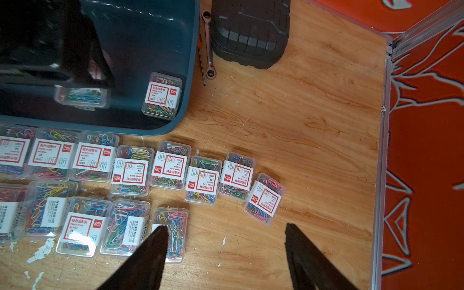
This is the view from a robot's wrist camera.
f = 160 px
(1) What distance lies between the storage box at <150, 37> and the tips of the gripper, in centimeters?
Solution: 34.7
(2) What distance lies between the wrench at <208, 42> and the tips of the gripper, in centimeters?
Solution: 33.0
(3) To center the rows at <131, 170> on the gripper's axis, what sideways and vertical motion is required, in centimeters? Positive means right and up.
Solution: [-14.5, -5.8]
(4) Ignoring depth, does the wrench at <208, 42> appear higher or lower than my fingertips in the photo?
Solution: higher
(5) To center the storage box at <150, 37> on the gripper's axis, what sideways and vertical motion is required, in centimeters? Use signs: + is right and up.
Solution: [-14.8, 11.5]
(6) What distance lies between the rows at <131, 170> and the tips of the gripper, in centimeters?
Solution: 20.8
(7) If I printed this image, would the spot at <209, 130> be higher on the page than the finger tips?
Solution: yes
